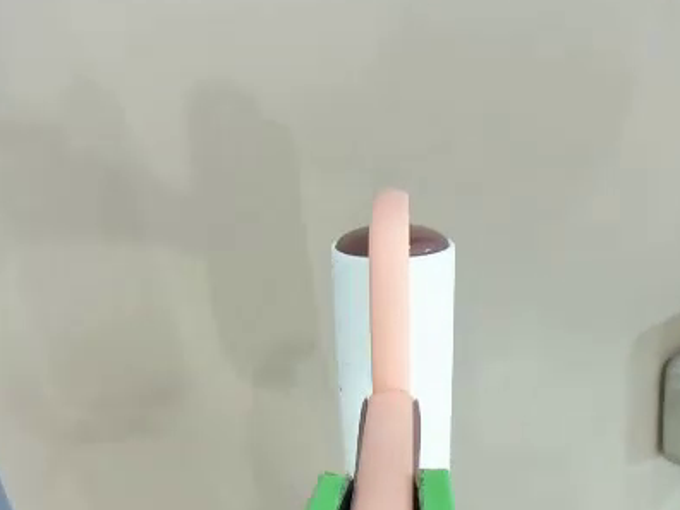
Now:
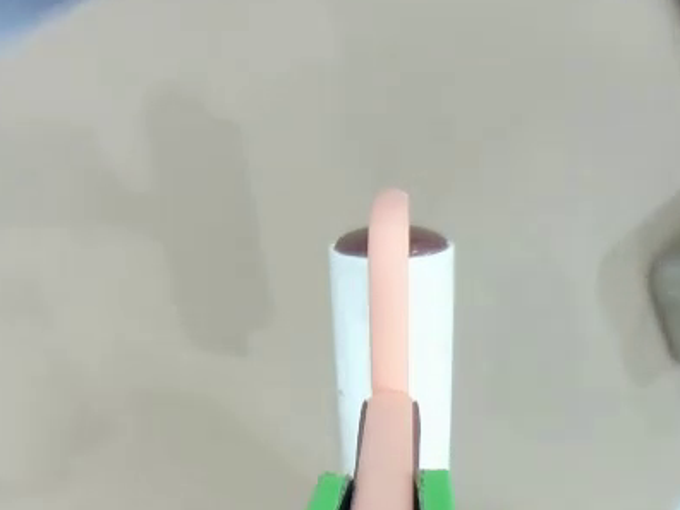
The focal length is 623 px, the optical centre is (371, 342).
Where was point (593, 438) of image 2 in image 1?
[583, 500]
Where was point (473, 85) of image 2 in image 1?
[597, 139]
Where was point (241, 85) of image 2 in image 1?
[440, 39]
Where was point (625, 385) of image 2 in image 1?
[619, 459]
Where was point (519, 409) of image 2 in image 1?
[543, 449]
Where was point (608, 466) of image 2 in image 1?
out of view
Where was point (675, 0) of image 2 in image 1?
out of view
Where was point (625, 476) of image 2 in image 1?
out of view
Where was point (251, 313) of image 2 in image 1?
hidden
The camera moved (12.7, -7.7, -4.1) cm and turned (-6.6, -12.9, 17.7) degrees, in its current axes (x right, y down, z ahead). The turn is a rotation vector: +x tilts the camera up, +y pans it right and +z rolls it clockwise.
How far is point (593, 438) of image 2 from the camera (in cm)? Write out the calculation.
In image 1: (583, 500)
Lens distortion: too large to triangulate
Depth by eye ≈ 49.2 cm
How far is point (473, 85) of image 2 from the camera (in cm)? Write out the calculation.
In image 1: (597, 139)
Lens distortion: too large to triangulate
Depth by eye ≈ 40.9 cm
